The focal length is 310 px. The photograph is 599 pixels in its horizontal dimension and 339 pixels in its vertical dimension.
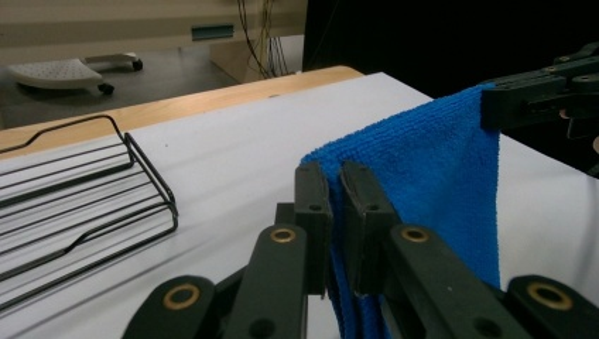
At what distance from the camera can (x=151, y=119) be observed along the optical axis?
43.2 centimetres

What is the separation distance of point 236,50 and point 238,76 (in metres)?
0.156

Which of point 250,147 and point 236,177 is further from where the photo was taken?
point 250,147

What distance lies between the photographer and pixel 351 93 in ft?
1.804

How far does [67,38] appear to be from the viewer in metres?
1.115

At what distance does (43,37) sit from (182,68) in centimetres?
88.4

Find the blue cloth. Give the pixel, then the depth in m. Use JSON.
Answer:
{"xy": [431, 177], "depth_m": 0.141}

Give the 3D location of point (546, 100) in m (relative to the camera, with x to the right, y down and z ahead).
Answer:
(0.130, -0.036, 0.160)

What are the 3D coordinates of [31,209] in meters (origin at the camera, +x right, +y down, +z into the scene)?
(-0.238, 0.035, 0.270)

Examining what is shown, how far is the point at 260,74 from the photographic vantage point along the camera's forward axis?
1.722m

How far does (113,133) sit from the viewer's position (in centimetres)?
39.5

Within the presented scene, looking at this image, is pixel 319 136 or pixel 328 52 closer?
pixel 319 136

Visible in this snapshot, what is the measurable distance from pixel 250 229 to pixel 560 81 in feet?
0.805

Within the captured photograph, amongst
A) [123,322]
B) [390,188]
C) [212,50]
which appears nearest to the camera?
[390,188]

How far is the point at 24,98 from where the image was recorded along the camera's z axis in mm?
1449

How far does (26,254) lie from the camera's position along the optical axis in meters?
0.239

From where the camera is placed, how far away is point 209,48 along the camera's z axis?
2221 millimetres

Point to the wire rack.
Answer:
[78, 191]

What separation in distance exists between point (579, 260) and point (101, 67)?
7.189 feet
